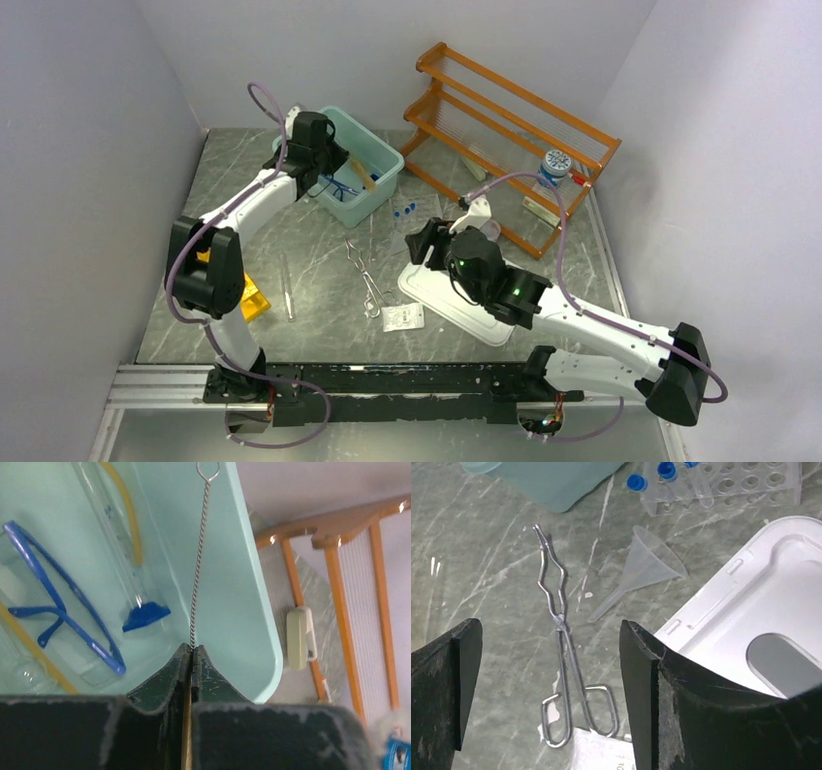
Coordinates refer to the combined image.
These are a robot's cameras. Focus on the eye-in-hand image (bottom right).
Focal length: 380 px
Check whether the white tray near (816, 595) lies right of the TCP. (yes/no)
=> yes
What's the forward offset of the white tray near (816, 595) from the fingertips along the tool axis? (Unit: inches)
=> 3.8
